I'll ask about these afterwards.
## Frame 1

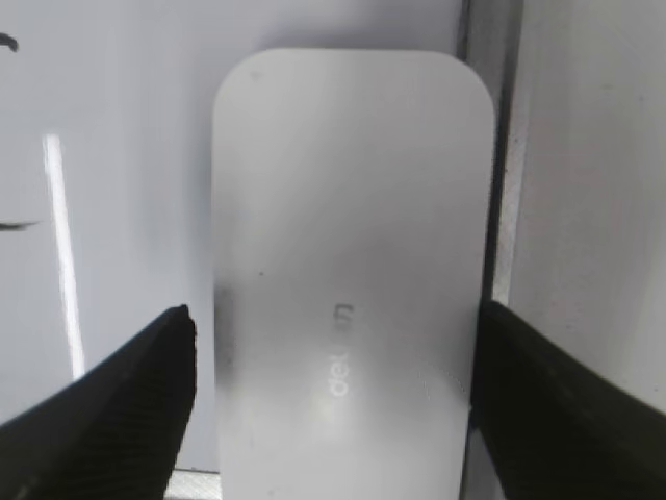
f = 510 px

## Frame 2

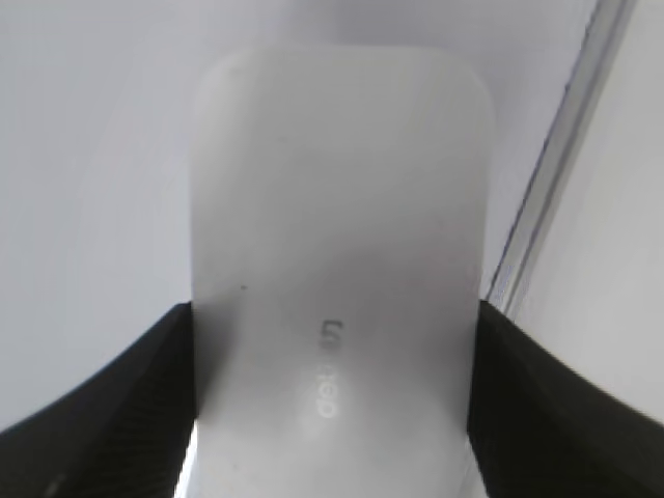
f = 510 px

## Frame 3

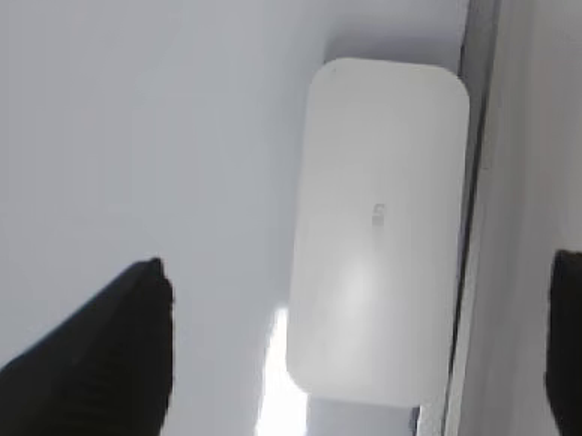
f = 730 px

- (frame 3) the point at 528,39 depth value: 29.6cm
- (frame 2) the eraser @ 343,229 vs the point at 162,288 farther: the point at 162,288
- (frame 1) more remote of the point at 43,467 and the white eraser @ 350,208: the white eraser @ 350,208
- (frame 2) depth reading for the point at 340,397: 10.7cm
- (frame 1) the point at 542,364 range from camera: 9.0cm
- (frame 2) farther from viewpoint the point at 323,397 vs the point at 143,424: the point at 323,397
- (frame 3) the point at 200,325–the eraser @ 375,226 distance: 8.9cm
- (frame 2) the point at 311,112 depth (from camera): 10.0cm
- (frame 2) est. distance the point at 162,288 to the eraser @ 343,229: 19.2cm
